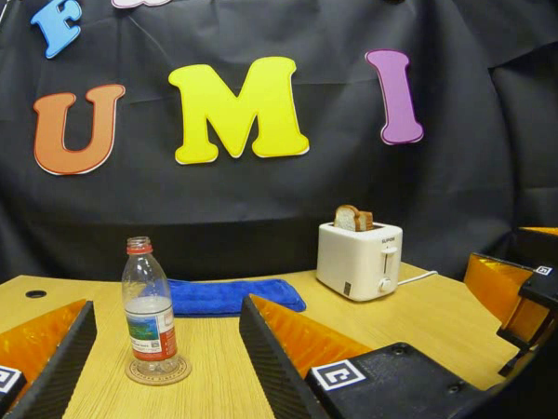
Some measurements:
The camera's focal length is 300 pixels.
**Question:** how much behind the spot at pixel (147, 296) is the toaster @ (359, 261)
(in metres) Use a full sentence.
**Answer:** Subtracting the depth of the spot at pixel (147, 296) from that of the toaster @ (359, 261) gives 0.251 meters.

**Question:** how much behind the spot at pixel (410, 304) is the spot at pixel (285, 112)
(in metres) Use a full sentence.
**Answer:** Subtracting the depth of the spot at pixel (410, 304) from that of the spot at pixel (285, 112) gives 0.183 meters.

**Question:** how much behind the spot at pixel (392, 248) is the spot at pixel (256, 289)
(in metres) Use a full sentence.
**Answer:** Subtracting the depth of the spot at pixel (392, 248) from that of the spot at pixel (256, 289) gives 0.083 meters.

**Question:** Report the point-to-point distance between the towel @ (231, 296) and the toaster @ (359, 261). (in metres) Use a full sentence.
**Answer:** The 3D distance between the towel @ (231, 296) and the toaster @ (359, 261) comes to 0.264 meters.

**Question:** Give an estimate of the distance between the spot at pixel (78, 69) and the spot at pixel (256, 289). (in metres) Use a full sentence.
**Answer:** Going straight from the spot at pixel (78, 69) to the spot at pixel (256, 289) covers 0.877 meters.

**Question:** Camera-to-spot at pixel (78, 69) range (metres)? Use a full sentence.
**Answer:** Measured from the camera, the spot at pixel (78, 69) is 0.660 meters away.

